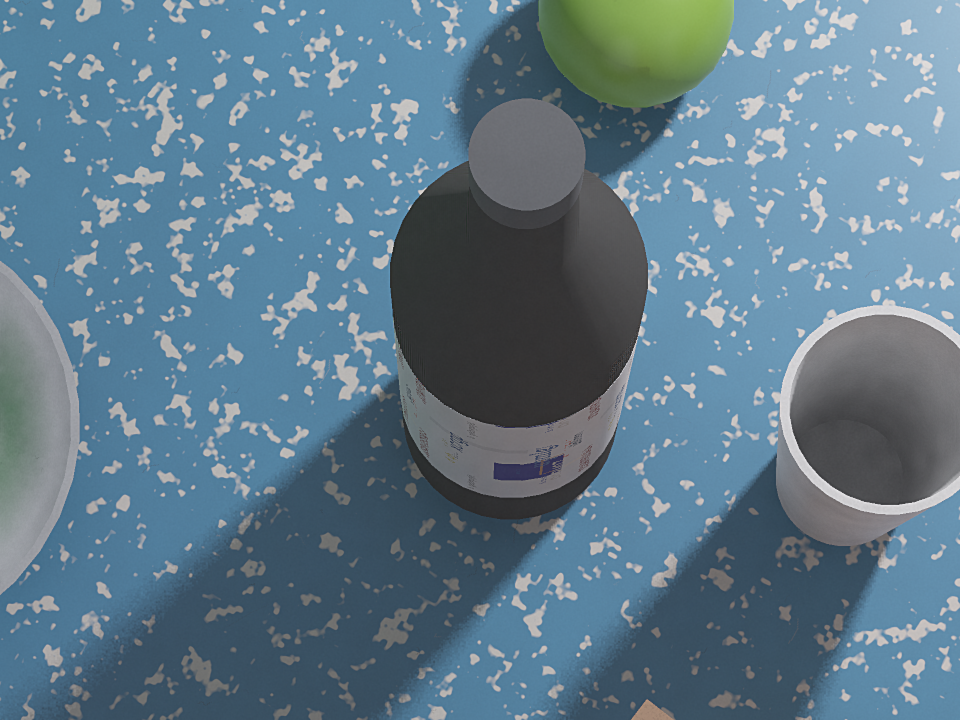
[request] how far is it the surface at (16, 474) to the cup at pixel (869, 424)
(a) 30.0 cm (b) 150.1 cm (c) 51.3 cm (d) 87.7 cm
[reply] a
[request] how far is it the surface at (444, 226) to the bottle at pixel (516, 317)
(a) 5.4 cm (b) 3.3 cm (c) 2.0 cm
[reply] b
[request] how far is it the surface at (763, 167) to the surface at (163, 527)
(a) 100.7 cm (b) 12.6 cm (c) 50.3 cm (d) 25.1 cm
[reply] d
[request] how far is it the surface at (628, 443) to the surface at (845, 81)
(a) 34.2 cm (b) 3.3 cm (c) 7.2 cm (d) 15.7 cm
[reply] d
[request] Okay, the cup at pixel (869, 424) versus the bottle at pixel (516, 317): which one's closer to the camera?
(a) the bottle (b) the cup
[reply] a
